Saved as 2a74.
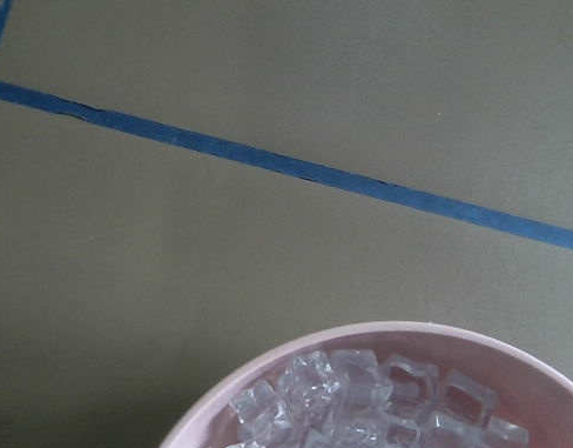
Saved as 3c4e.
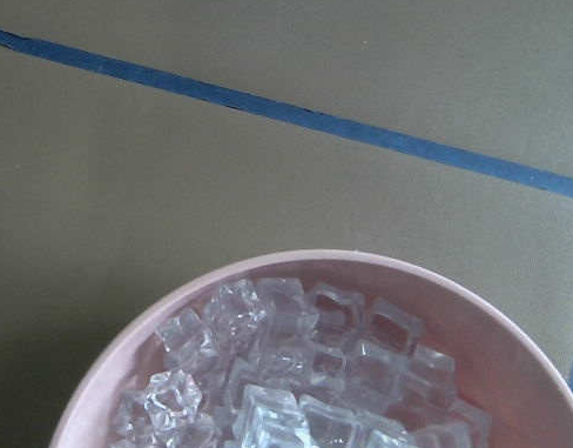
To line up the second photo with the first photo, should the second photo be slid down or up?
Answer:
Down
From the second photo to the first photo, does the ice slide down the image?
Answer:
Yes
